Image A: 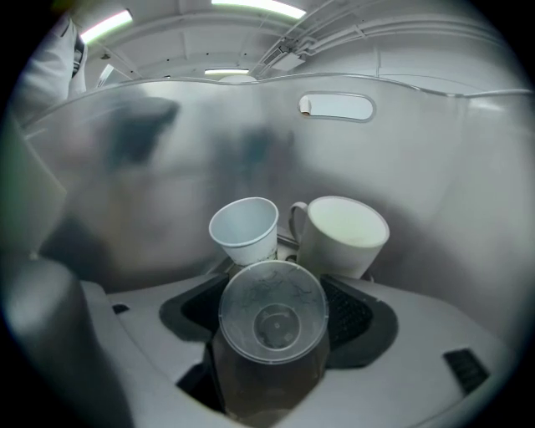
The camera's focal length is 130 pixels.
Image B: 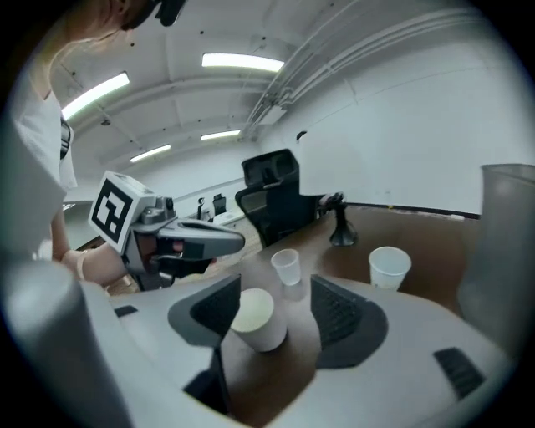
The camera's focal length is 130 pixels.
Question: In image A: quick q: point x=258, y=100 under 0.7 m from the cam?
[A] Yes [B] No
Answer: A

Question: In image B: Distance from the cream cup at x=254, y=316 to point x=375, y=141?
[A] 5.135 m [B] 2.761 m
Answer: B

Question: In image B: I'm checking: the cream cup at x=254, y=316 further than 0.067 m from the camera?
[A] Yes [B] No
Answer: A

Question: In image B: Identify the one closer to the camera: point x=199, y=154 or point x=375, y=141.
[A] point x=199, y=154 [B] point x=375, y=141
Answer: B

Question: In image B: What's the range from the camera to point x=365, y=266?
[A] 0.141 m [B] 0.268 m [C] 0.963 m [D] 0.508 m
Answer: B

